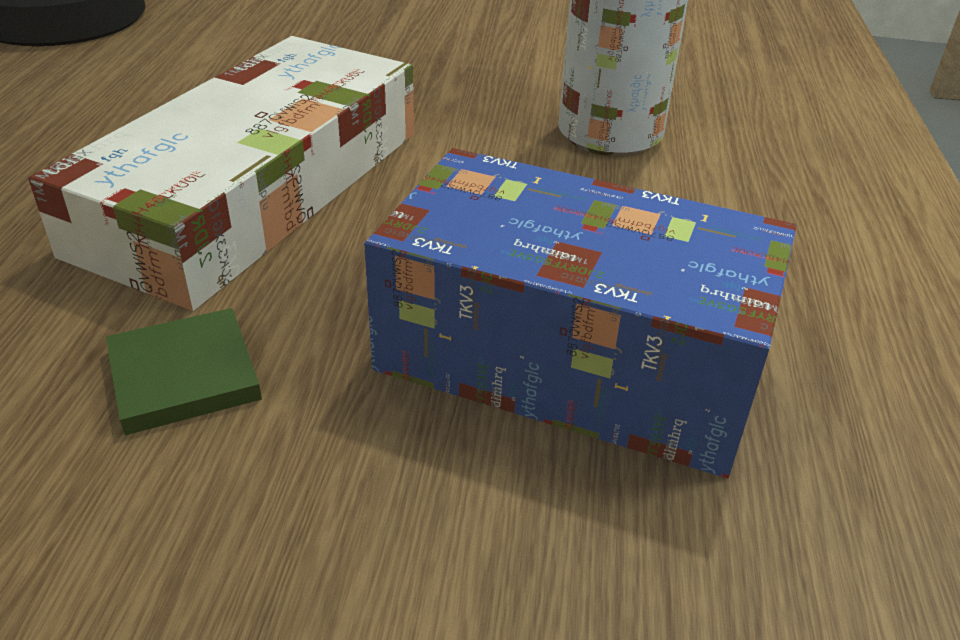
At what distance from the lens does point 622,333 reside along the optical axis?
0.321 m

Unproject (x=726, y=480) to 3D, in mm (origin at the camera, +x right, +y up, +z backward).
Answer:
(97, -63, -344)

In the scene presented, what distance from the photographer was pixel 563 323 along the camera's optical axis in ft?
1.079

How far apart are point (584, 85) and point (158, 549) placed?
354 mm

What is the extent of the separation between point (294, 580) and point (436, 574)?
0.049 m

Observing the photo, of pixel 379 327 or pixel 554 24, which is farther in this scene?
pixel 554 24

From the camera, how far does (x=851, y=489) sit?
34.2 cm

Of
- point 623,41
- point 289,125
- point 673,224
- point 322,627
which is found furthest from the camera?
point 623,41

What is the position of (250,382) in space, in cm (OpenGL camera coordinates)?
(-9.6, -2.6, -36.6)

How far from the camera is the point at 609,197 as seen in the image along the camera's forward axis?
0.375 meters

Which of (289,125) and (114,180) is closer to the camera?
(114,180)

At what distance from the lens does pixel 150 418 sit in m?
0.352

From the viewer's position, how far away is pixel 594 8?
0.492 meters

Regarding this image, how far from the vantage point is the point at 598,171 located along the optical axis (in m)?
0.532

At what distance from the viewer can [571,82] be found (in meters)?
0.530

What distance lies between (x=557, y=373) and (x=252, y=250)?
0.184 meters

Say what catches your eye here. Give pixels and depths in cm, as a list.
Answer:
- box (579, 304): 32.1 cm

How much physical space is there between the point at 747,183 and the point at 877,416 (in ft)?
0.645
